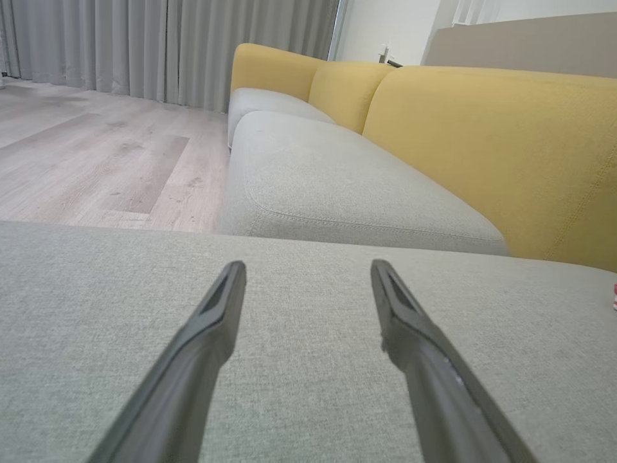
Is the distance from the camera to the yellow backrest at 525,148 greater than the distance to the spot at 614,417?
Yes.
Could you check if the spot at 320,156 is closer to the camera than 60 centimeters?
No.
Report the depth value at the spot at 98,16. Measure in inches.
~107.6 inches.
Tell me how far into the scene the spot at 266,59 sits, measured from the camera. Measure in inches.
~96.9 inches.
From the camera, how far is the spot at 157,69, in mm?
~3025 millimeters.
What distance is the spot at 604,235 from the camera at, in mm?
~622 millimeters.
